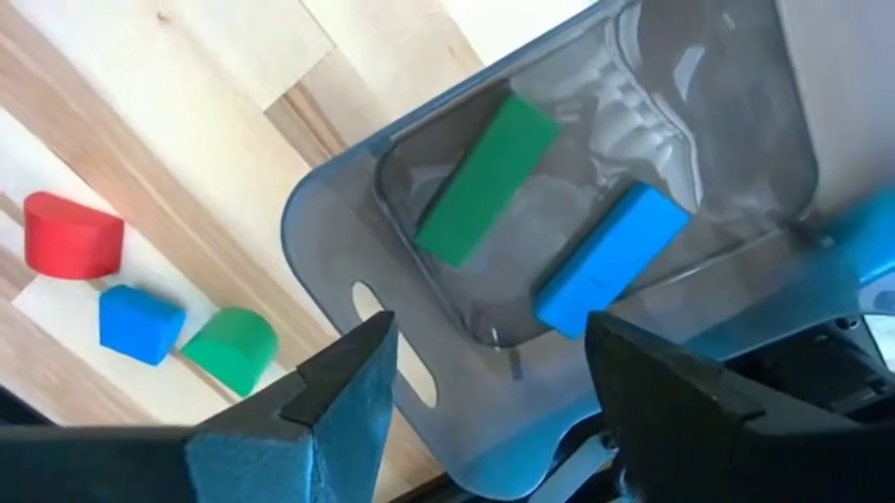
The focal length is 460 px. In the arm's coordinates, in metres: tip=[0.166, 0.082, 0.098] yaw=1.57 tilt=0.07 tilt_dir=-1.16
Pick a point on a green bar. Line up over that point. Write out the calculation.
Green bar: at (481, 176)
Where the gripper would land: (491, 217)
Gap right in the picture ≈ -0.004 m
Gap up in the picture ≈ 0.018 m
Picture right, in the arm's axes = (cos(yaw), sin(yaw)) = (cos(1.57), sin(1.57)) = (0.001, 1.000)
Picture up, in the arm's axes = (-sin(yaw), cos(yaw)) = (-1.000, 0.001)
Move = gap right * picture right + gap up * picture up = -0.004 * (0.001, 1.000) + 0.018 * (-1.000, 0.001) = (-0.018, -0.004) m
New position = tip + move = (0.166, 0.082) + (-0.018, -0.004) = (0.148, 0.078) m
Distance to move = sqrt((-0.018)^2 + (-0.004)^2) = 0.018 m
Lined up already (within 0.02 m)? 0.018 < 0.02, so yes
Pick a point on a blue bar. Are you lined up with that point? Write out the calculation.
Blue bar: at (609, 259)
Where the gripper would land: (491, 217)
Gap right in the picture ≈ 0.052 m
Gap up in the picture ≈ -0.018 m
Picture right, in the arm's axes = (cos(yaw), sin(yaw)) = (cos(1.57), sin(1.57)) = (0.001, 1.000)
Picture up, in the arm's axes = (-sin(yaw), cos(yaw)) = (-1.000, 0.001)
Move = gap right * picture right + gap up * picture up = 0.052 * (0.001, 1.000) + (-0.018) * (-1.000, 0.001) = (0.018, 0.052) m
New position = tip + move = (0.166, 0.082) + (0.018, 0.052) = (0.184, 0.134) m
Distance to move = sqrt(0.018^2 + 0.052^2) = 0.055 m
Lined up (within 0.02 m)? 0.055 >= 0.02, so no
